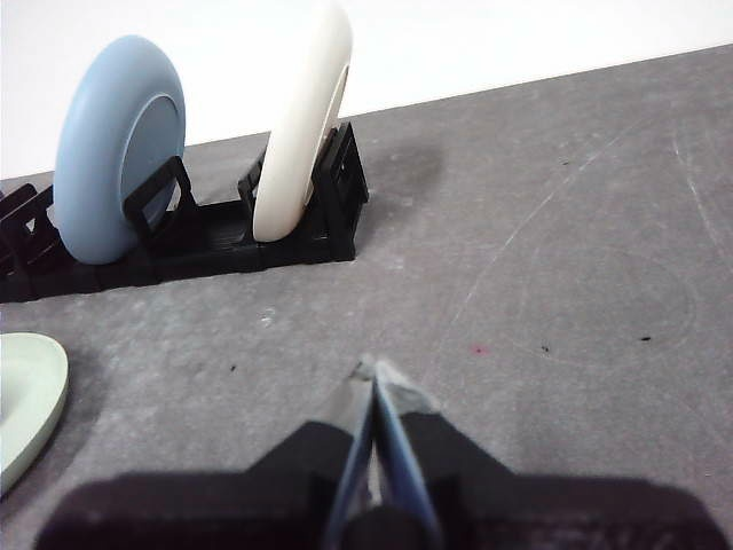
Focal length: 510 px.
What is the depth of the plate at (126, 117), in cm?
41.5
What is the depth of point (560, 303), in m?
0.321
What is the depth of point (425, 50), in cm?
71.0
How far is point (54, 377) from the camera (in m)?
0.336
